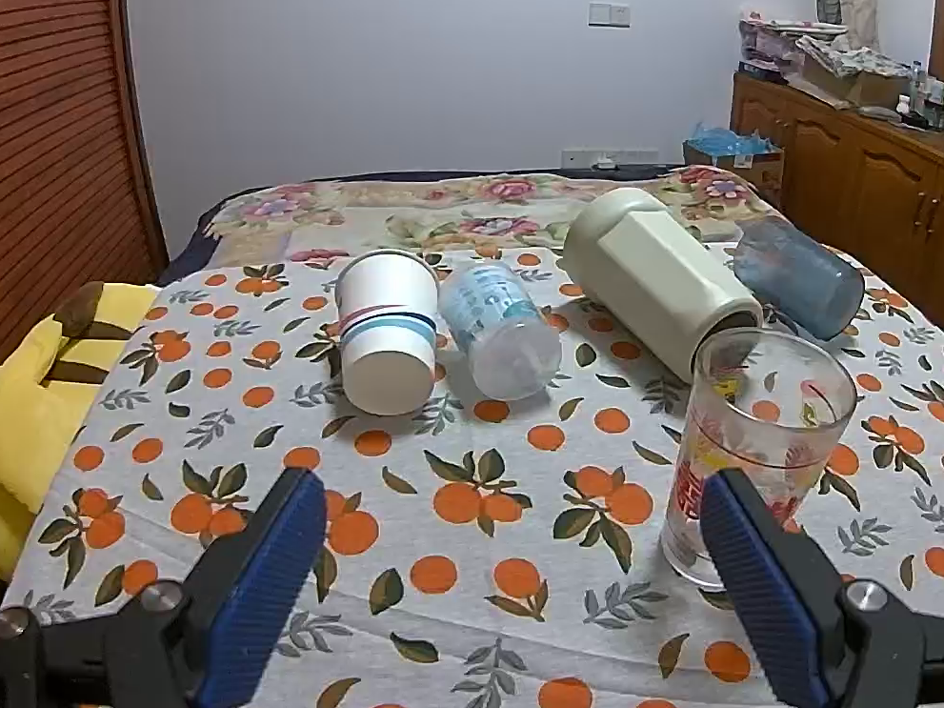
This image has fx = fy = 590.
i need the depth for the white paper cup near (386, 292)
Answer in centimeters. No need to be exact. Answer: 34 cm
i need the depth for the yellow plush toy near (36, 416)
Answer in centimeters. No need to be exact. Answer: 39 cm
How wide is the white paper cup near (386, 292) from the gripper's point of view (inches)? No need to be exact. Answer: 2 in
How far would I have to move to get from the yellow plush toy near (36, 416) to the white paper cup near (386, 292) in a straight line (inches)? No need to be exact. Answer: 15 in
